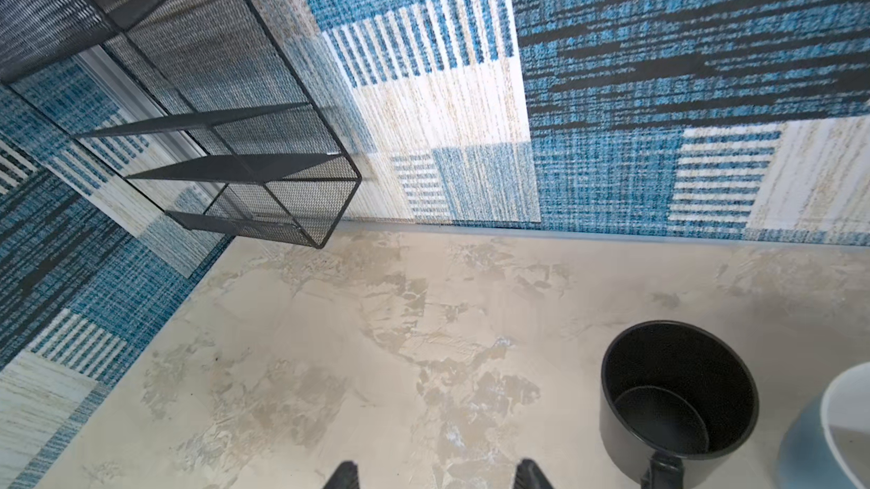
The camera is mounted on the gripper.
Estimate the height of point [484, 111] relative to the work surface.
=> 6 inches
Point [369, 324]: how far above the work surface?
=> 0 inches
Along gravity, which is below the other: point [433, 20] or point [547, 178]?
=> point [547, 178]
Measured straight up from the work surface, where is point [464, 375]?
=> 0 inches
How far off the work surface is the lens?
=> 13 inches
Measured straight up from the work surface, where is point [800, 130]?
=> 4 inches
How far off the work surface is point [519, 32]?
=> 8 inches
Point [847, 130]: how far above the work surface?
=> 4 inches
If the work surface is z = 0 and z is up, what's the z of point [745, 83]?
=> 5 inches
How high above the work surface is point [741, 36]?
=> 7 inches
